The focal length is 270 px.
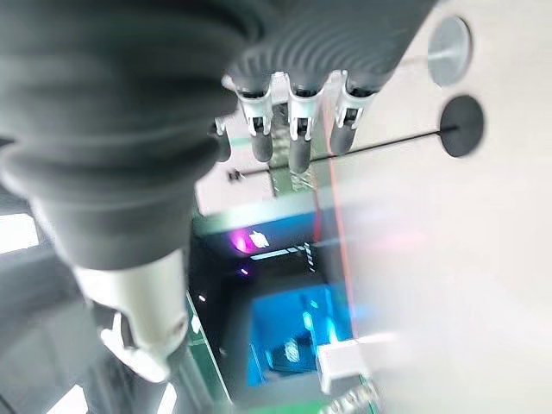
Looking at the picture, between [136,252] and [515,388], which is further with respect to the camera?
[515,388]

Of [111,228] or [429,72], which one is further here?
[429,72]

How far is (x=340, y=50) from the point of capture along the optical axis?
7.8 cm

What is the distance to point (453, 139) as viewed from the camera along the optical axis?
0.90 metres

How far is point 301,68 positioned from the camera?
87 mm

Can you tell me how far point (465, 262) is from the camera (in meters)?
0.94

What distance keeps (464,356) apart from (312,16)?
133.8 cm

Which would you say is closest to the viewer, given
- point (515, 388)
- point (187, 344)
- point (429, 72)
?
point (187, 344)

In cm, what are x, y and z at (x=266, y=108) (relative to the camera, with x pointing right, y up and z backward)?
(0.2, 6.1, -15.0)

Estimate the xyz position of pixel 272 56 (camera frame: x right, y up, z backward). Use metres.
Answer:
(0.003, 0.047, -0.079)

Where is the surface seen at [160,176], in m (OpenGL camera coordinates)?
(-0.020, 0.009, -0.054)

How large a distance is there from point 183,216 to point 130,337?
0.112 ft

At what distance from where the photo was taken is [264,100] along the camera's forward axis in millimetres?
142

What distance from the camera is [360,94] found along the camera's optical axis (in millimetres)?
121

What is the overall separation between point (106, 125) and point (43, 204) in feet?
0.07

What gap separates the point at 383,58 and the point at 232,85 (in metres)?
0.10

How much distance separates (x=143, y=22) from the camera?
0.146 ft

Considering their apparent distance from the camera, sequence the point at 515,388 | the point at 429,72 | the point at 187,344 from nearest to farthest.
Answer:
the point at 187,344 → the point at 515,388 → the point at 429,72

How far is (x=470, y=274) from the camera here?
923 millimetres

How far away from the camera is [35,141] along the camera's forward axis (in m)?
0.05

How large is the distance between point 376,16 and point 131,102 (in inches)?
2.49

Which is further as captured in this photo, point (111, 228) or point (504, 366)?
point (504, 366)

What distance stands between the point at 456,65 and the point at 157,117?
3.532 ft
